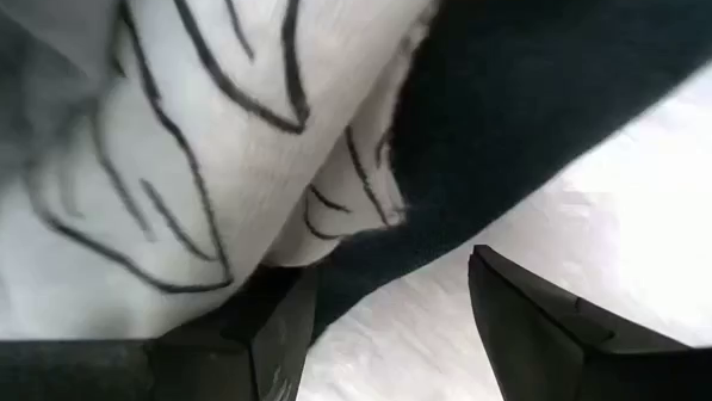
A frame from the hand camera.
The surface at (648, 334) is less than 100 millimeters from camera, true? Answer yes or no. Yes.
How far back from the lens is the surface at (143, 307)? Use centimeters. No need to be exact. 6 centimeters.
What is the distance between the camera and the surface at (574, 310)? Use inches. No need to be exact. 3 inches.
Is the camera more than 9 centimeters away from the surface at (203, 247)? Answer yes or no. No.
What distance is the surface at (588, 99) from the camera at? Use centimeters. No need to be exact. 12 centimeters.
